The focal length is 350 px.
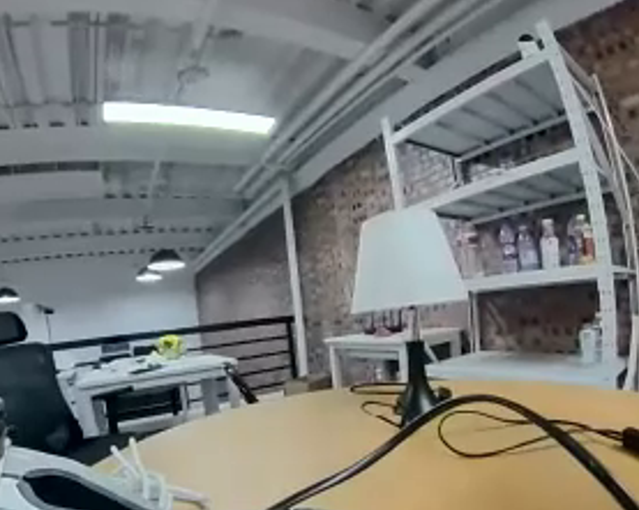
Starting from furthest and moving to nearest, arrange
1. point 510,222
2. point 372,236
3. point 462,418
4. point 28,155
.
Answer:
point 28,155
point 510,222
point 372,236
point 462,418

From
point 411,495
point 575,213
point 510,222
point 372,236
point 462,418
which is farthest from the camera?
point 510,222

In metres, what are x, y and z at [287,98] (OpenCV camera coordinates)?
(-0.265, -1.365, 3.007)

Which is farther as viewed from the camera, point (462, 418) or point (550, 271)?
point (550, 271)

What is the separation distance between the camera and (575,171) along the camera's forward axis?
1250 millimetres

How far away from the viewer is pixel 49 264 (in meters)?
4.180

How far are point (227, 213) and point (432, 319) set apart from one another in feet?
10.924

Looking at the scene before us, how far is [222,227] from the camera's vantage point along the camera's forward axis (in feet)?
16.871

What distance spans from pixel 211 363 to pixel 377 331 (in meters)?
1.140

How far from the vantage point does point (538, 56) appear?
1.156 metres

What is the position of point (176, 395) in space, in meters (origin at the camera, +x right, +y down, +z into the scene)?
(-1.316, 1.242, 2.816)

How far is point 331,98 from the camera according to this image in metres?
2.664

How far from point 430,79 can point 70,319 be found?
499.6 cm

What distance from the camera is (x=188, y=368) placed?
1.496m

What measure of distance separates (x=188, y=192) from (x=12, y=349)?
308.1cm

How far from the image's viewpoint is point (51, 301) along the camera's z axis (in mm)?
4078

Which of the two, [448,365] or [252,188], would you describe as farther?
[252,188]

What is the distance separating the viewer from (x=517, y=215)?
1.783 metres

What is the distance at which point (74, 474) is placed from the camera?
14.3cm

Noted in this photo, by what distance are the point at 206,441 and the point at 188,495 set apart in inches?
8.66

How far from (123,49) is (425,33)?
72.55 inches

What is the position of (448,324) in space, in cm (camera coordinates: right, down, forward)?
(84.3, 42.4, 215.8)

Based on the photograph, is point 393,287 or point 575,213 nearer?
point 393,287
